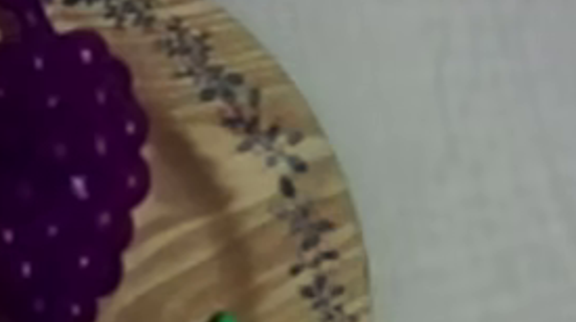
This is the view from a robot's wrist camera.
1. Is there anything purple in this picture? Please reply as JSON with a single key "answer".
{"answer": "yes"}
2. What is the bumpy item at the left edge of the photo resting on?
a round wooden board
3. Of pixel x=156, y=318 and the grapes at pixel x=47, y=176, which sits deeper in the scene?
pixel x=156, y=318
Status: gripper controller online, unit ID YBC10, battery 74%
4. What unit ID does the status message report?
YBC10
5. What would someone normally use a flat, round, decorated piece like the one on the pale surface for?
It is normally used for serving food or as a decorative placemat.
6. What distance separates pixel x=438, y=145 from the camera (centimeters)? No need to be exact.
38
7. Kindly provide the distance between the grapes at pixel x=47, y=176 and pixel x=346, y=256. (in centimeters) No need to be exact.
13
